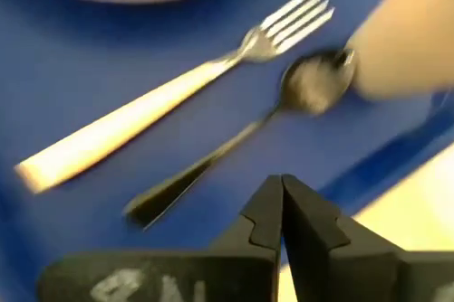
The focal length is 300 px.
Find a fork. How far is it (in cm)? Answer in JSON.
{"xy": [72, 155], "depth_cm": 14.7}
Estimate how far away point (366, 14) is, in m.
0.227
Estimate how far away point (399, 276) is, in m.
0.036
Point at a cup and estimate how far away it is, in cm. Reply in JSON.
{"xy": [449, 31], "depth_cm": 12.5}
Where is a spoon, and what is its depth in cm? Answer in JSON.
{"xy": [317, 79], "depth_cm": 19.1}
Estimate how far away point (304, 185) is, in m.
0.094
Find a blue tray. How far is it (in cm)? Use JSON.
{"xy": [65, 56], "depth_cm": 16.1}
